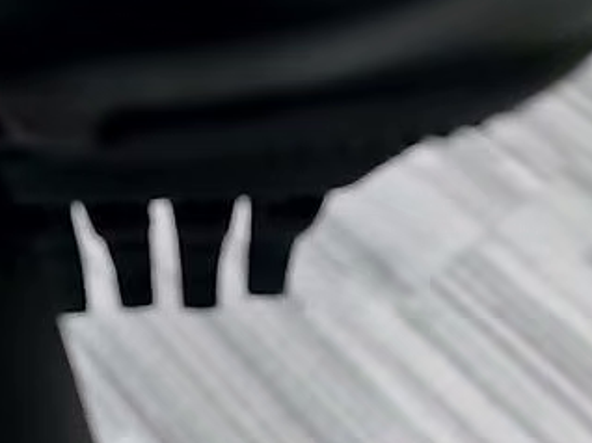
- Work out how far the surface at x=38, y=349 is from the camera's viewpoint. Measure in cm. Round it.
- 7 cm
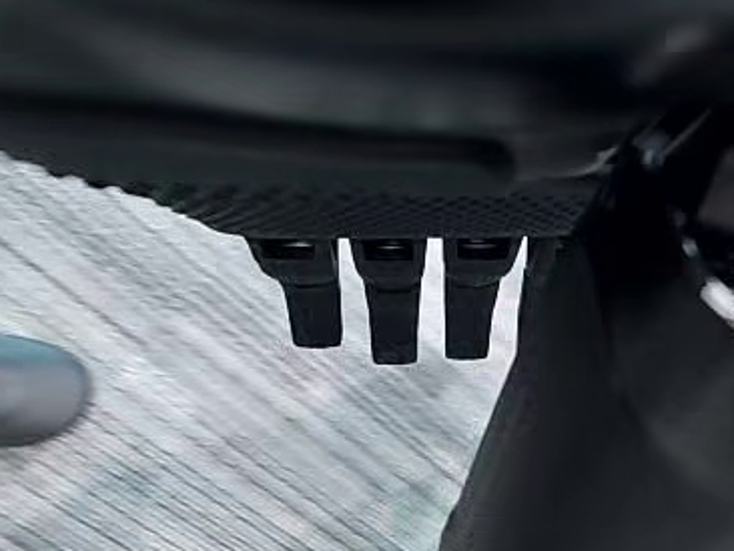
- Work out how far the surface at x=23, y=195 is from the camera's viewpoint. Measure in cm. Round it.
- 48 cm
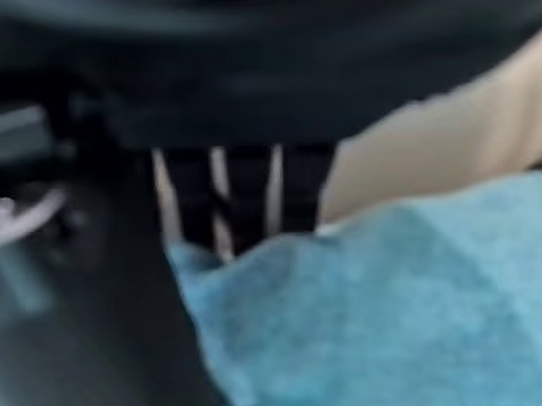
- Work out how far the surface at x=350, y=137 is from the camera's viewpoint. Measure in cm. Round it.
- 8 cm
